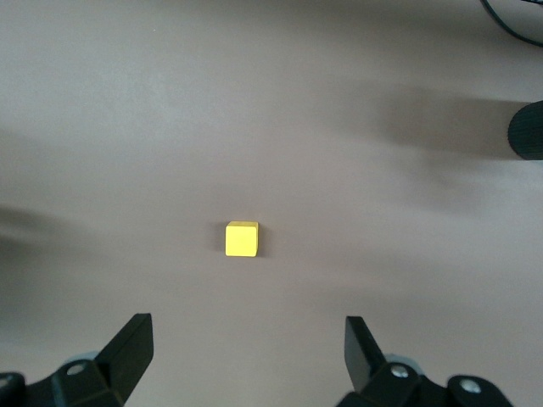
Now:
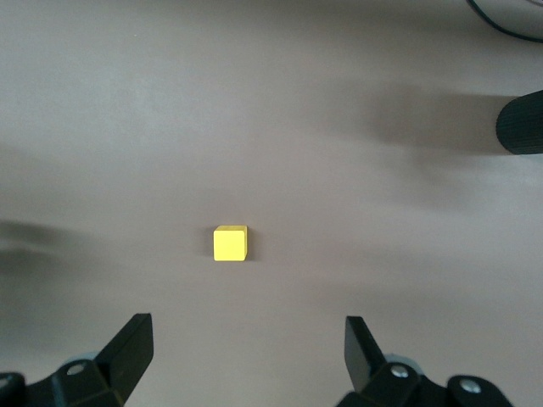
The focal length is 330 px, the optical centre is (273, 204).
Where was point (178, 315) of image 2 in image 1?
[186, 309]
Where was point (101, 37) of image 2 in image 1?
[120, 31]
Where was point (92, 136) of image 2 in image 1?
[107, 129]
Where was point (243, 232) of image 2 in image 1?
[255, 228]
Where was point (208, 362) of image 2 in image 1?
[214, 356]
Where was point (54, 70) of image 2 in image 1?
[72, 62]
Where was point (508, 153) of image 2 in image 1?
[519, 158]
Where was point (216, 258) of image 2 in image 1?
[228, 253]
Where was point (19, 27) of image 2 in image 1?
[39, 19]
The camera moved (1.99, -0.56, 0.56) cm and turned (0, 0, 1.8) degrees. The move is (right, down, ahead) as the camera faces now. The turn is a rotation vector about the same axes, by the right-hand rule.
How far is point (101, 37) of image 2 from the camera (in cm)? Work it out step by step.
Match in image 1: (120, 31)
Lens distortion: small
With the camera's turn undone = (120, 31) rotated by (0, 0, -1.8) degrees = (115, 36)
Disparity in x = 115 - 101 = 14 px
Pixels from centre = 115 - 273 = -158 px
Depth = (focal length * move right - pixels from centre * move ahead) / disparity = (330 * 1.99 - (-158) * 0.56) / 14 = (656.7 - (-88.48)) / 14 = 745.18 / 14 = 53.2 cm
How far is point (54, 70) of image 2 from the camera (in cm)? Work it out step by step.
Match in image 1: (72, 62)
Lens distortion: small
With the camera's turn undone = (72, 62) rotated by (0, 0, -1.8) degrees = (68, 68)
Disparity in x = 68 - 54 = 14 px
Pixels from centre = 68 - 273 = -205 px
Depth = (focal length * move right - pixels from centre * move ahead) / disparity = (330 * 1.99 - (-205) * 0.56) / 14 = (656.7 - (-114.8)) / 14 = 771.5 / 14 = 55.1 cm
